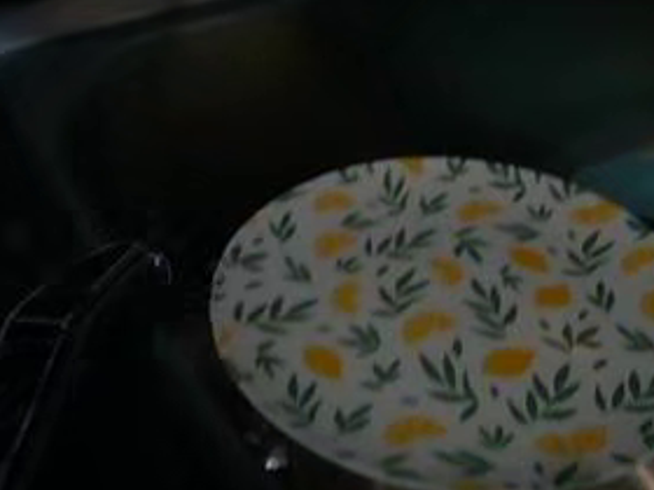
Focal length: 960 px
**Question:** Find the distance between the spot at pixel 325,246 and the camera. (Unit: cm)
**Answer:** 39.5 cm

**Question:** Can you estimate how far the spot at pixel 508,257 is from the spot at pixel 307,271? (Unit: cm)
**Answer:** 8.4 cm

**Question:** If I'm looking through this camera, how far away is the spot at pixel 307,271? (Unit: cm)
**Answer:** 38.0 cm

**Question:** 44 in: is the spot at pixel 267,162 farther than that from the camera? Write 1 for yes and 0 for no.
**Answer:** 0

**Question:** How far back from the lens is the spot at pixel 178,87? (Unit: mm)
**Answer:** 422 mm

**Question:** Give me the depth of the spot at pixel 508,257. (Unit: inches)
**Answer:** 15.4 in

